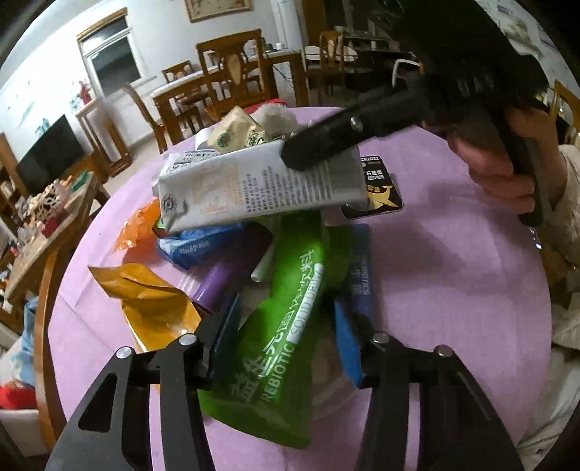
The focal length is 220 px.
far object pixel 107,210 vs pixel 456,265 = pixel 107,210
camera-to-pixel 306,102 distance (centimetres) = 197.1
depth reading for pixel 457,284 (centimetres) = 13.6
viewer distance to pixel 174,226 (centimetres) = 13.2
